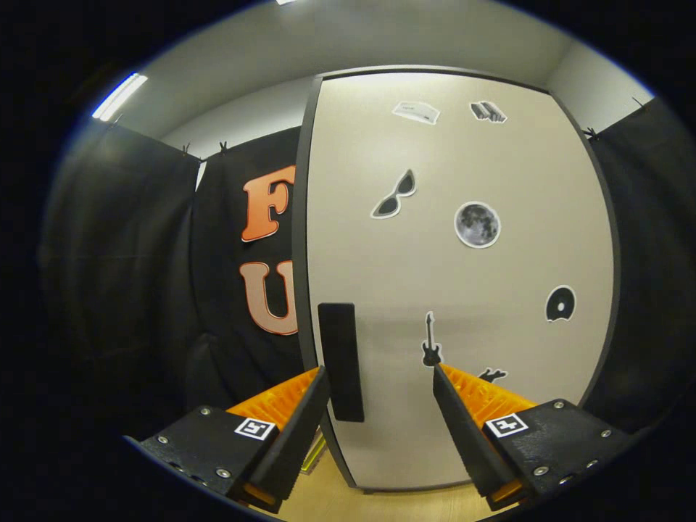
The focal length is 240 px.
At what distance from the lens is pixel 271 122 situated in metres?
1.00

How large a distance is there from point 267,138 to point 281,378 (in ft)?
3.92

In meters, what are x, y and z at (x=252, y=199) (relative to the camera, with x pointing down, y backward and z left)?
(-0.294, -0.904, 0.401)

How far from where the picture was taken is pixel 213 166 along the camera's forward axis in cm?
100.0

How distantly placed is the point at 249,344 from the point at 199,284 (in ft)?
1.17

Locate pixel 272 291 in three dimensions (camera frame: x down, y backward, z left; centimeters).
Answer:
(12.5, -82.8, 27.7)

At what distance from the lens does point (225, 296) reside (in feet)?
2.85

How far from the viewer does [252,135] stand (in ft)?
3.31

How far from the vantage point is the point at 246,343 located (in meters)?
0.83

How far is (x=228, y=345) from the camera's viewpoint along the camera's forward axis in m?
0.83

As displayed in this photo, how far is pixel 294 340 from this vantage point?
79.2 centimetres

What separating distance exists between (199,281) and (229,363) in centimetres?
40.8

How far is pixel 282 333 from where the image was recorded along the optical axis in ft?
2.64

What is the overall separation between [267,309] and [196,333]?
14.16 inches
